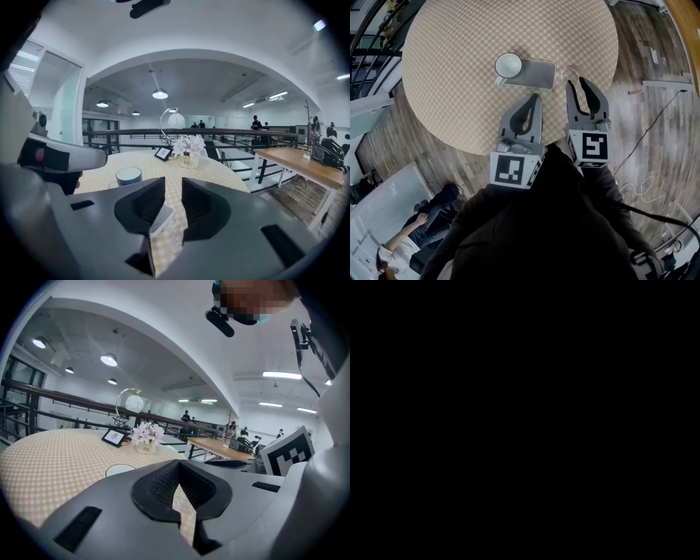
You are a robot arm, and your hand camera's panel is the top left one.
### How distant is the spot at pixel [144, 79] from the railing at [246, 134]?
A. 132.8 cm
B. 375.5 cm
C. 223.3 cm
B

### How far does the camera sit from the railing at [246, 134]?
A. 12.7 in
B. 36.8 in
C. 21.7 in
B

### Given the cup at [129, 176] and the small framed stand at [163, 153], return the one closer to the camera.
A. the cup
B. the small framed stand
A

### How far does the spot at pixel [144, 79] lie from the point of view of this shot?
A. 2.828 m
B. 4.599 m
A

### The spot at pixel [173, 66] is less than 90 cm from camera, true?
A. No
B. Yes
A

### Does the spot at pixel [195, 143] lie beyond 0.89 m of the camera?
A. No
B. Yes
A

